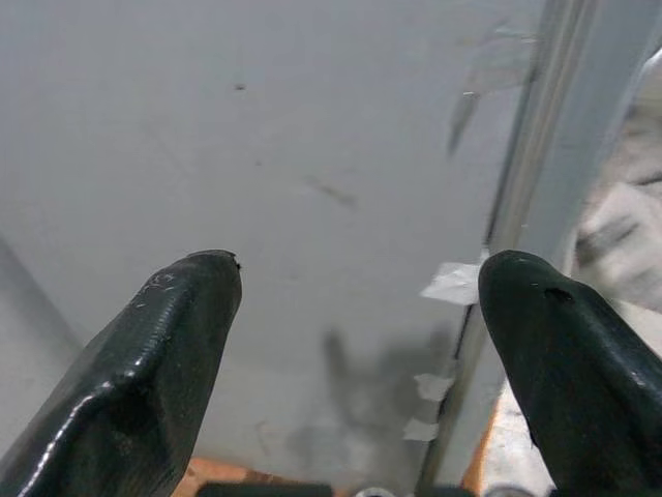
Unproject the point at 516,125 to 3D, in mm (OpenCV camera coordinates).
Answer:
(97, -65, 222)

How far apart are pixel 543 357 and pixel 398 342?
0.300 metres

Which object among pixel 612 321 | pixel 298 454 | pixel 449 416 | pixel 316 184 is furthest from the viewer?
pixel 298 454

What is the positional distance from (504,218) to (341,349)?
203 mm

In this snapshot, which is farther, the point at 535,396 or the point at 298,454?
the point at 298,454

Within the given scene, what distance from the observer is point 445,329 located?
0.342 m

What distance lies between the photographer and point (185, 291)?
0.245 ft

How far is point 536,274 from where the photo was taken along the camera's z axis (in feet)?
0.271

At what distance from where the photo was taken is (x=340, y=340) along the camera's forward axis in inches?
15.28

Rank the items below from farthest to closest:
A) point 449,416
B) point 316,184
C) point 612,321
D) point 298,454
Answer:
point 298,454
point 449,416
point 316,184
point 612,321

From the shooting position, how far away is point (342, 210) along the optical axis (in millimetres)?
290

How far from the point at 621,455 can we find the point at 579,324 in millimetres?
19

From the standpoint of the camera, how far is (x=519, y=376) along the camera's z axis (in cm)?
8.4

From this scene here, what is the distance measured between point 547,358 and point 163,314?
67mm

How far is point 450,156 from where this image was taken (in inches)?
9.55

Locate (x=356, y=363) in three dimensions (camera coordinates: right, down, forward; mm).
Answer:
(22, 112, 410)

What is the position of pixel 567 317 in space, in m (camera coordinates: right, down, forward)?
(0.040, 0.012, 0.071)

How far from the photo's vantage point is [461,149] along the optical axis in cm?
23.8

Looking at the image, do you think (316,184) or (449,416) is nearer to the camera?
(316,184)

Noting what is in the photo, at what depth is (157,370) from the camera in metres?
0.061

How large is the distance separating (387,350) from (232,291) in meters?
0.305

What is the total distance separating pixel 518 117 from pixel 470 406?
0.942ft
